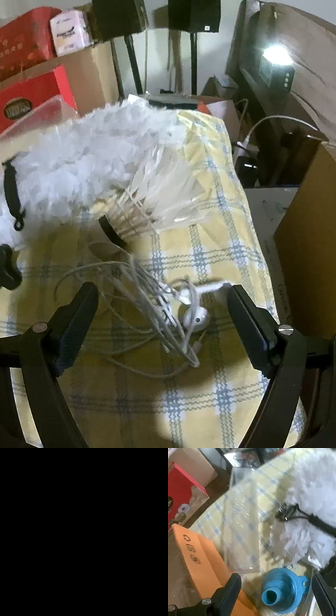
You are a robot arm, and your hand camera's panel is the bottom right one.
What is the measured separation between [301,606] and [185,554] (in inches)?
6.53

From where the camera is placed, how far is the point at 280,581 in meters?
0.136

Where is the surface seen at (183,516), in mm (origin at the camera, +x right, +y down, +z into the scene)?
(-322, -75, 553)

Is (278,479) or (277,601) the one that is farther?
(278,479)

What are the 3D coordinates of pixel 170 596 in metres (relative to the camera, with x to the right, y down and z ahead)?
(-0.212, 0.152, 0.252)

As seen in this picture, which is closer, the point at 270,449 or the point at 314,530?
the point at 314,530

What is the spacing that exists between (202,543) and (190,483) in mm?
383

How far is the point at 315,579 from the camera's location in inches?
3.60

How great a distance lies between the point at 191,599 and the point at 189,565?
147mm

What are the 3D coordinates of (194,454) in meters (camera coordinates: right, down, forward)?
(-0.266, -0.335, 0.454)

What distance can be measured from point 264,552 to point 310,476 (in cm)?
13.0

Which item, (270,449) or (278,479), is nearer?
(278,479)

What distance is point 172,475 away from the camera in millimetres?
387

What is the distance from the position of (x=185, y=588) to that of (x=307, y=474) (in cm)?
30.6

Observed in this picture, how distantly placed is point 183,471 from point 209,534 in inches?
14.52

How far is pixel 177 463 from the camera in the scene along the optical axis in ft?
1.420

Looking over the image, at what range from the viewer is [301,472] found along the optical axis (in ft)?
0.527

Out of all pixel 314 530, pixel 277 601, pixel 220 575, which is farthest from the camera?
pixel 220 575

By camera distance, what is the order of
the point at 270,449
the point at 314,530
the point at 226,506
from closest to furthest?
the point at 314,530 → the point at 226,506 → the point at 270,449

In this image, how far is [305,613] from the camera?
0.465 feet

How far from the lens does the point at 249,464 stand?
499 millimetres

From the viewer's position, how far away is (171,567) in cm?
22.2

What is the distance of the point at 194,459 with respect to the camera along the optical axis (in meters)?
0.473
